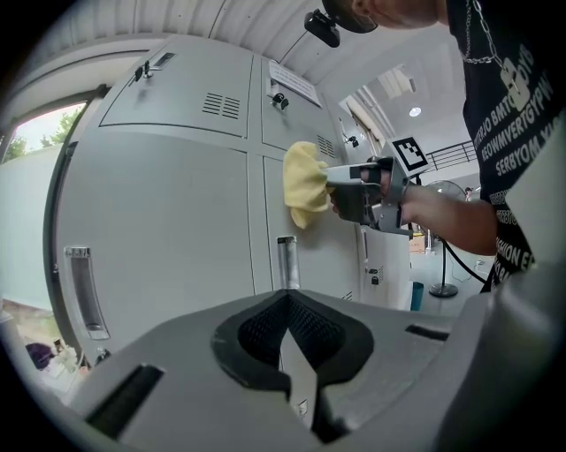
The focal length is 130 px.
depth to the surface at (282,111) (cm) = 27.4
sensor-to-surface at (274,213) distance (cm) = 22.4
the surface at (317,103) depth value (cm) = 37.1
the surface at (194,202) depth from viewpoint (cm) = 15.2
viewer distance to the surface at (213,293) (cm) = 15.0
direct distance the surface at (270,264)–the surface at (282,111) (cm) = 35.2
